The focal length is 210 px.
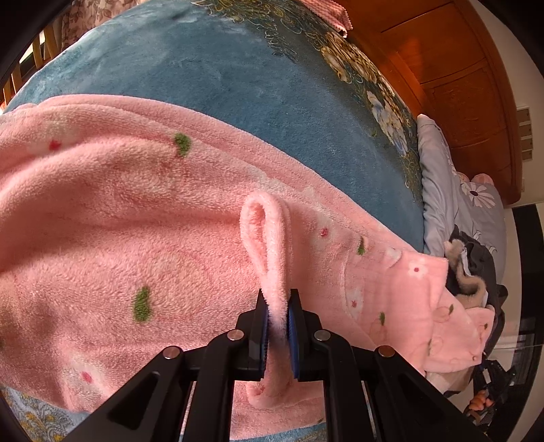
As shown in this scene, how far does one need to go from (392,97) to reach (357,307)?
0.725 m

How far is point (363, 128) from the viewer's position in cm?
31.7

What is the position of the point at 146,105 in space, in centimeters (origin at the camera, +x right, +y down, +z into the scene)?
(-8.6, -8.9, 9.8)

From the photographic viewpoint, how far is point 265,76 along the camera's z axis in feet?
0.639

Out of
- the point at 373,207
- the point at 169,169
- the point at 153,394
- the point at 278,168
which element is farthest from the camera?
the point at 373,207

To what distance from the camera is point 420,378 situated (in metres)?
0.046

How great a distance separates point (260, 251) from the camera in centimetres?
12.1

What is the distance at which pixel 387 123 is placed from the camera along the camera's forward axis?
0.417m

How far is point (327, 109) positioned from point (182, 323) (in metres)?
0.313

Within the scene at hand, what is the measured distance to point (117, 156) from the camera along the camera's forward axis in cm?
7.4

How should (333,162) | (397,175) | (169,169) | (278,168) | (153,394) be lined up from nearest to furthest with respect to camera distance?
(153,394) → (169,169) → (278,168) → (333,162) → (397,175)

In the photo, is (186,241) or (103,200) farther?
(186,241)

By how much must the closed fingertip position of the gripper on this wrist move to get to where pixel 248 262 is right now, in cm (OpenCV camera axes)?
(-1.8, -1.9, 0.5)

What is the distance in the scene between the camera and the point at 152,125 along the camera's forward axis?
0.279ft

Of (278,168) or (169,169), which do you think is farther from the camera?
(278,168)

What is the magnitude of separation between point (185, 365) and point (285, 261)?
0.073m

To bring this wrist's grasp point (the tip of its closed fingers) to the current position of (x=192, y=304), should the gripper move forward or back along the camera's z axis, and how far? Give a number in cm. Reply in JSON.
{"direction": "back", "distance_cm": 2.7}

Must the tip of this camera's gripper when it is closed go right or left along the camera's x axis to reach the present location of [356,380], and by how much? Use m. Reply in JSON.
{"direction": "right", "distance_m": 0.026}

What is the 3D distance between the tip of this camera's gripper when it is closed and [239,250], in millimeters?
36

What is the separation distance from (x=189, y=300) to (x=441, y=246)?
1.792 ft

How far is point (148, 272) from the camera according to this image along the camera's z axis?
0.303 ft

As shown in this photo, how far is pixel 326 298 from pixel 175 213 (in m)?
0.127

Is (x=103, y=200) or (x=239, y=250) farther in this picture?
(x=239, y=250)

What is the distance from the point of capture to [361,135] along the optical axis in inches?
12.09

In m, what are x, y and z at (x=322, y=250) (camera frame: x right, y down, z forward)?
(0.036, 0.009, 0.159)

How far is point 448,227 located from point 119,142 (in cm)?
65.4

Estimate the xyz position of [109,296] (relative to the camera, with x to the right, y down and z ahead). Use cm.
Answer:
(-8.1, 2.8, 7.5)
